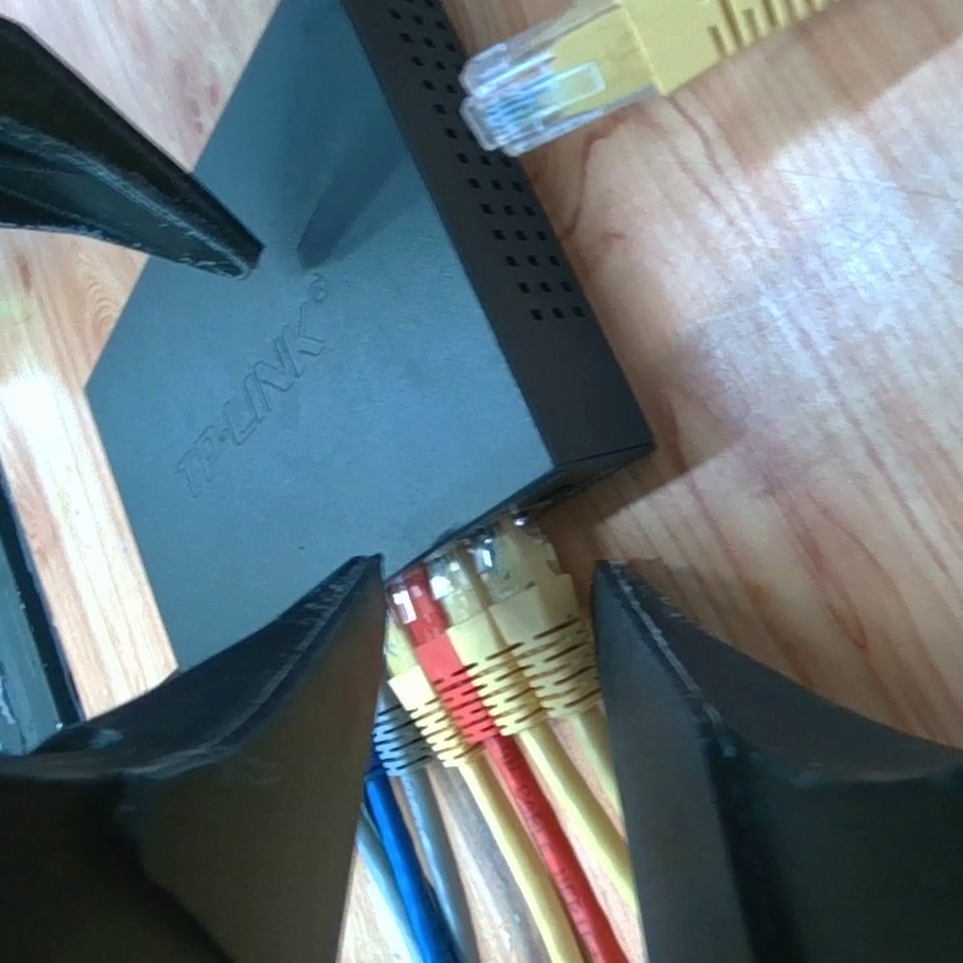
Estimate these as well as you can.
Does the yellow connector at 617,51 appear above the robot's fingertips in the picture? Yes.
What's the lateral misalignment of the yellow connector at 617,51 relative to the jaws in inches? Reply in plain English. 0.5 inches to the right, approximately.
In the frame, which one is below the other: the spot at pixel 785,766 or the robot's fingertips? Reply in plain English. In the frame, the spot at pixel 785,766 is below the robot's fingertips.
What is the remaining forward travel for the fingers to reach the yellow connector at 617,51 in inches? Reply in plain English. The yellow connector at 617,51: 0.7 inches.
